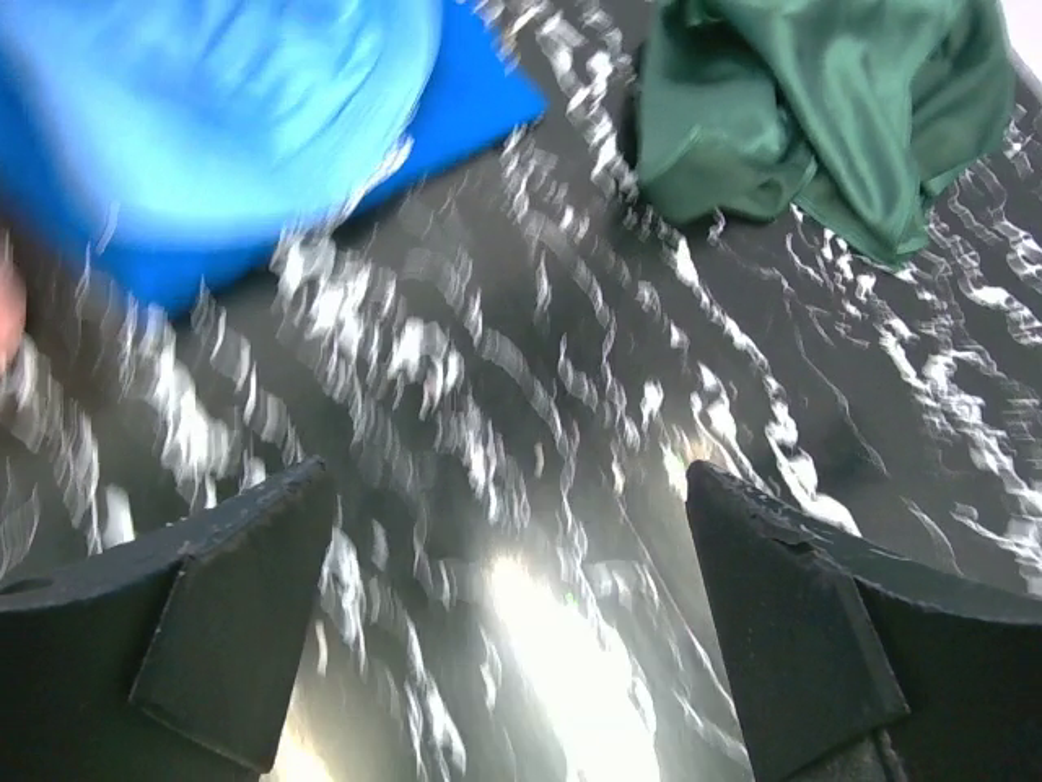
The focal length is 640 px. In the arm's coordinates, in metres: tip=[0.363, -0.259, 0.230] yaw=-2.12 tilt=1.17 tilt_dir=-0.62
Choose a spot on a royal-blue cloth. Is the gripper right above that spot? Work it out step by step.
Royal-blue cloth: at (476, 101)
Where the gripper would land: (452, 545)
Error right in the image ~ 0.002 m
Error up in the image ~ 0.276 m
Image right, in the arm's axes = (cos(yaw), sin(yaw)) = (cos(-2.12), sin(-2.12)) = (-0.522, -0.853)
Image up, in the arm's axes = (-sin(yaw), cos(yaw)) = (0.853, -0.522)
Move = error right * image right + error up * image up = 0.002 * (-0.522, -0.853) + 0.276 * (0.853, -0.522) = (0.234, -0.146) m
Goal = tip + move = (0.363, -0.259) + (0.234, -0.146) = (0.597, -0.405) m
Length of the move = sqrt(0.234**2 + (-0.146)**2) = 0.276 m
Lined up (within 0.02 m)? 0.276 >= 0.02, so no
